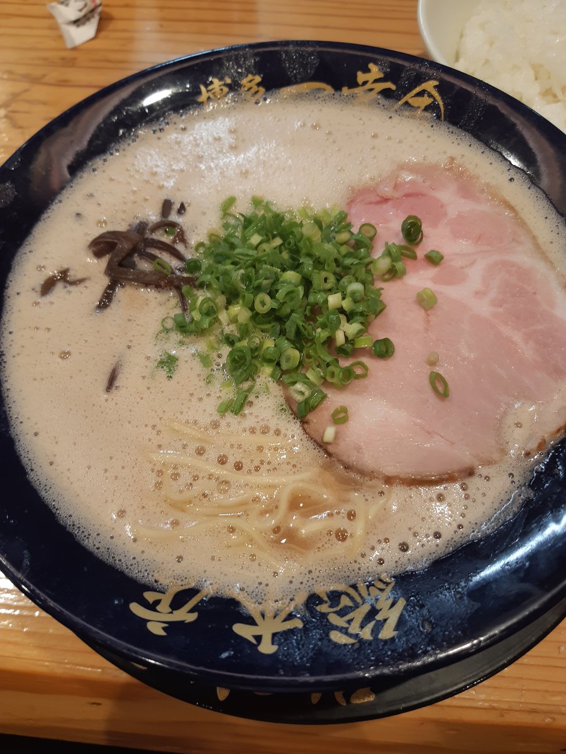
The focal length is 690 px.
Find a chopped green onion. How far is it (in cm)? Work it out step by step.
Position in the image: (286, 296)
Endpoints: (173, 319), (404, 271)
Apparent size = sqrt((404 - 173)**2 + (319 - 271)**2) = 236 px
Real size ~ 8.2 cm
Distance from the camera = focal length * real size / apparent size = 690 * 8.2 / 236 = 24.0 cm
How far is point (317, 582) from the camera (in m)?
0.202
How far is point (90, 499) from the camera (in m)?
0.215
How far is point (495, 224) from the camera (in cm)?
25.7
